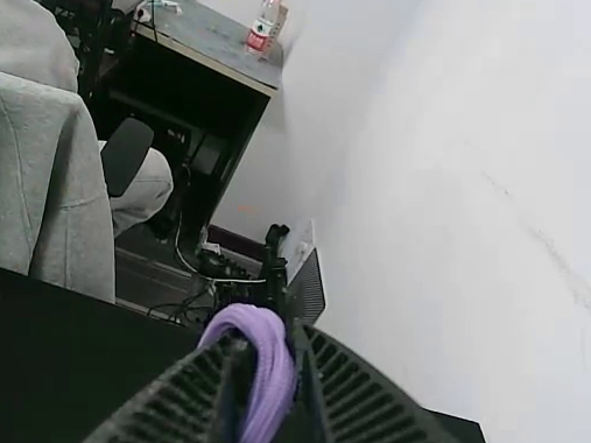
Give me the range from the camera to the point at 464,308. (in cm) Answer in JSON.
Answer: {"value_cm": 94.2}
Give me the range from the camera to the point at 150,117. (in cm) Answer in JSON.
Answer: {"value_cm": 195.3}
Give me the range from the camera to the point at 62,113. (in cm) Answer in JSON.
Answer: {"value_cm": 55.8}
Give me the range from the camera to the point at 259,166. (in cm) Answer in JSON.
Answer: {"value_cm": 226.2}
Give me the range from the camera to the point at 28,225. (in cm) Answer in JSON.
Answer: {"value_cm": 58.7}
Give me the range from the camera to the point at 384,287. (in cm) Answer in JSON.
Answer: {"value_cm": 130.2}
